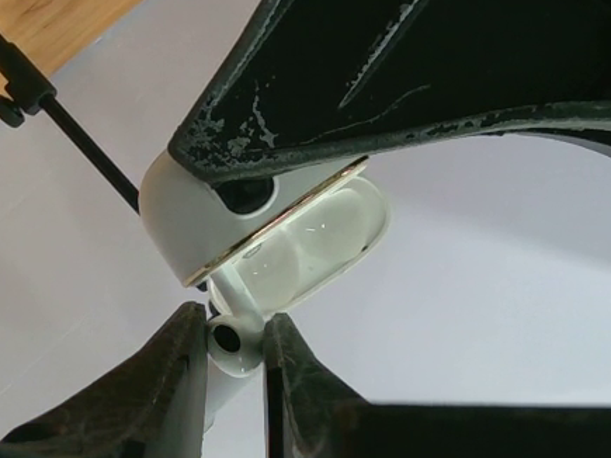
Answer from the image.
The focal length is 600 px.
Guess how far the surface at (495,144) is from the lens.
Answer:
Maybe 78.4 cm.
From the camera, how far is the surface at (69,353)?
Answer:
About 65.7 cm.
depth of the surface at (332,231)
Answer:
About 15.7 cm from the camera.
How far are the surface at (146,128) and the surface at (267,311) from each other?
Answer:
Best guess: 60.0 cm.
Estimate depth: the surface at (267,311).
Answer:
That's 14.9 cm.
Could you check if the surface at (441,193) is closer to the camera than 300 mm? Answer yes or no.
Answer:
No.
